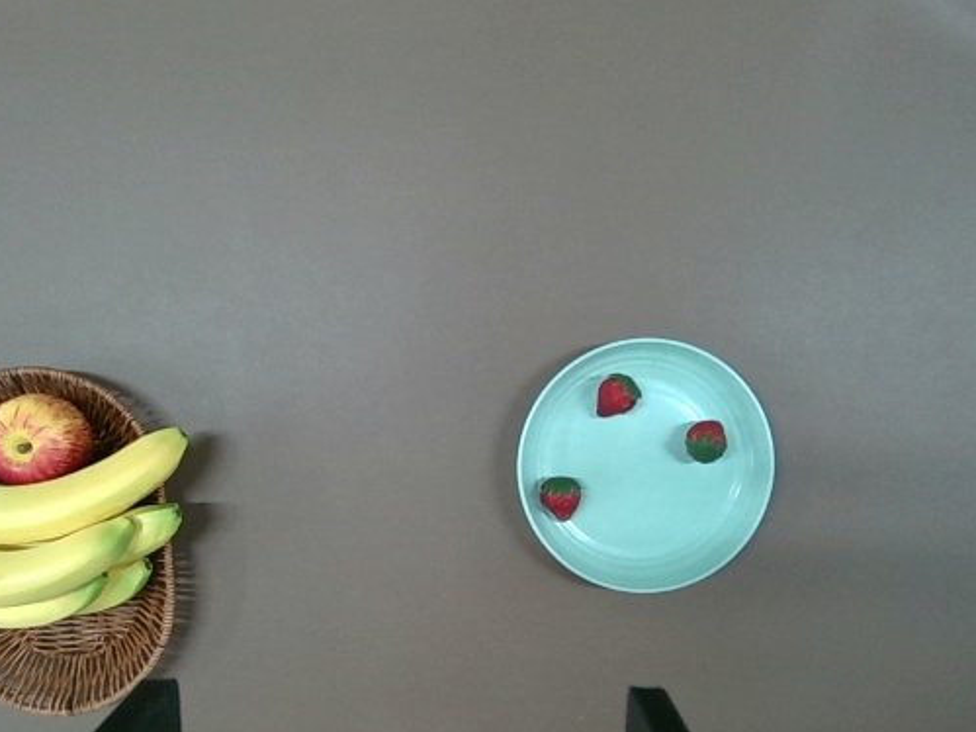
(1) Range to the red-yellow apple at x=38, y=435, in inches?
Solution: 22in
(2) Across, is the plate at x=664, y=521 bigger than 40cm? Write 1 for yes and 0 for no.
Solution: 0
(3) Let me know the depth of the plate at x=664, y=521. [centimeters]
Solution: 61cm
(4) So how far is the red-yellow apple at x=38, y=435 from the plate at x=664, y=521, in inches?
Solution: 19in
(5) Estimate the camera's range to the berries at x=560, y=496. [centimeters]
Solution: 59cm
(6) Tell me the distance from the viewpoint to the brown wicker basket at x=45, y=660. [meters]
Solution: 0.63m
